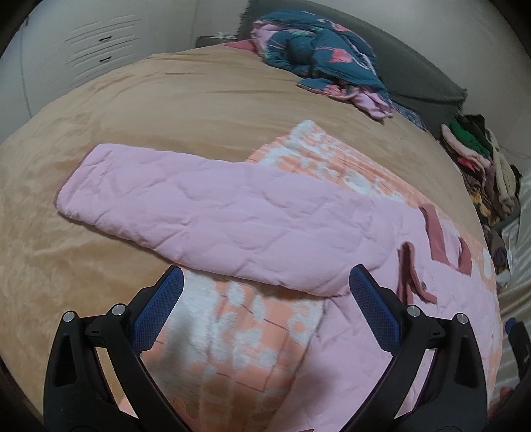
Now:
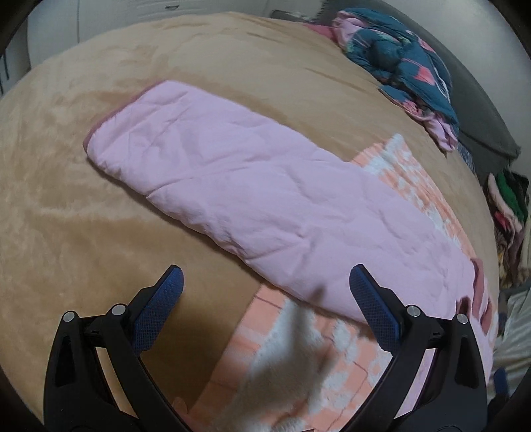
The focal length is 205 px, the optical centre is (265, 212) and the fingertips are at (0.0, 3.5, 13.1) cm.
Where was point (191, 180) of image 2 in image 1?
[116, 207]
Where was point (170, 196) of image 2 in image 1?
[105, 220]
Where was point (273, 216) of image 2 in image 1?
[162, 216]
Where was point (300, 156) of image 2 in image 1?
[190, 170]
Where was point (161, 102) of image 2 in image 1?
[96, 162]
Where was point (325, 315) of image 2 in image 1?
[222, 280]
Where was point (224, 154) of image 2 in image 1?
[134, 186]
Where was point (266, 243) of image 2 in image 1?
[159, 234]
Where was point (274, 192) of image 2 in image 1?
[165, 201]
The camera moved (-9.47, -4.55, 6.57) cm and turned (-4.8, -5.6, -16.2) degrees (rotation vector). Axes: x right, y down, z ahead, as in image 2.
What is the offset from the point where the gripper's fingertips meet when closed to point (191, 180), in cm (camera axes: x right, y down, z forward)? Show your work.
Same point in image 1: (116, 207)
Lens distortion: too large to triangulate
Depth ≈ 15.1 cm
Right of the camera ≈ -5.7 cm
Down from the camera ≈ -2.5 cm
Offset = (right, down, depth) - fingertips = (-5.7, -2.5, 15.1) - (0.0, 3.5, 13.1) = (-5.7, -6.0, 2.0) cm
Is that point where the fingertips would close? no
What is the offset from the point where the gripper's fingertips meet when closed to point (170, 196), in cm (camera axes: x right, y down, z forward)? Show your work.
Same point in image 1: (105, 220)
Lens distortion: too large to triangulate
Depth ≈ 14.4 cm
Right of the camera ≈ -7.2 cm
Down from the camera ≈ -1.2 cm
Offset = (right, down, depth) - fingertips = (-7.2, -1.2, 14.4) - (0.0, 3.5, 13.1) = (-7.2, -4.7, 1.3) cm
Is that point where the fingertips would close? no
